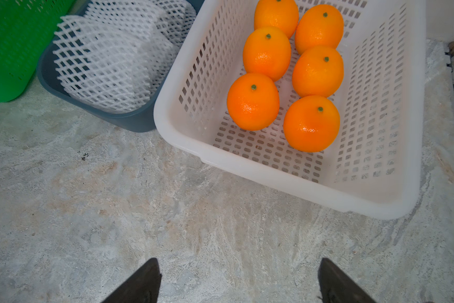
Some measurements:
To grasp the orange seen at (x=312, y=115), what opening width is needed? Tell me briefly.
Somewhere near 7.3 centimeters.
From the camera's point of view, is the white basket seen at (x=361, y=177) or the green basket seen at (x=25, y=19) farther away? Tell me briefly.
The more distant is the green basket.
